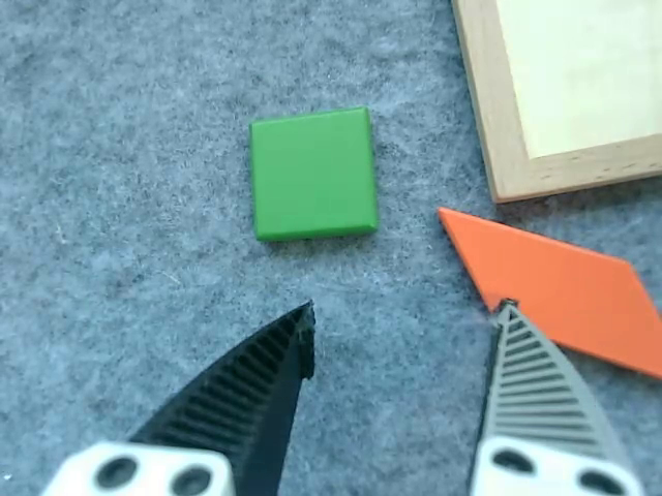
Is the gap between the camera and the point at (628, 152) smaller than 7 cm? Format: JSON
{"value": false}
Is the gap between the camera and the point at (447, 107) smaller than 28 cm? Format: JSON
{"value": true}
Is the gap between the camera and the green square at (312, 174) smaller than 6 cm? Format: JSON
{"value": false}
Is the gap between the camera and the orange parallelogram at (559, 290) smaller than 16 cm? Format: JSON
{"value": true}
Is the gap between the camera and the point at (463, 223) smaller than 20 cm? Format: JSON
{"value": true}
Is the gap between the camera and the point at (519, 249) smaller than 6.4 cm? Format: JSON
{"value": false}
